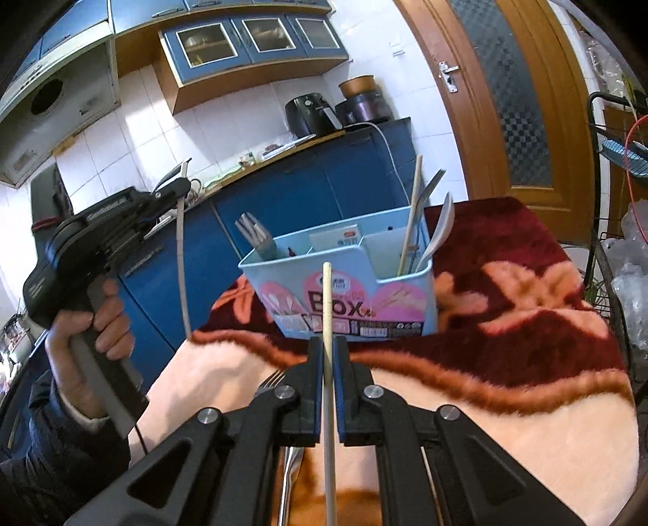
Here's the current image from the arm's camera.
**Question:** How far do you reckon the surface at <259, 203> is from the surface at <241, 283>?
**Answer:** 42.6 cm

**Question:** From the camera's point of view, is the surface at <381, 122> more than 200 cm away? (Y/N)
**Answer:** N

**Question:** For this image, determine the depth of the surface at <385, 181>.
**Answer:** 118.8 cm

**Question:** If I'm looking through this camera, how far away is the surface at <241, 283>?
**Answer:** 48.1 cm

